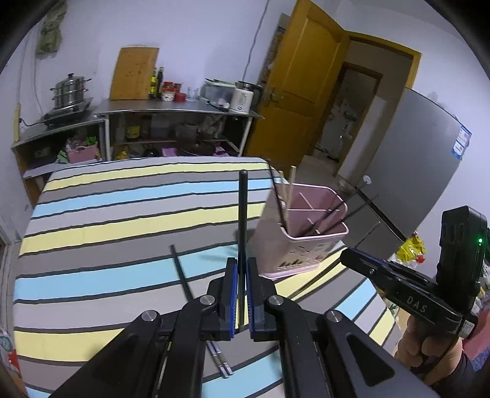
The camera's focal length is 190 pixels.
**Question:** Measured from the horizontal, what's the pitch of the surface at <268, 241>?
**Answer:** 88°.

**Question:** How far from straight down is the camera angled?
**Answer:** 54°.

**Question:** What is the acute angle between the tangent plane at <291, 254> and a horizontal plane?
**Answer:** 89°.

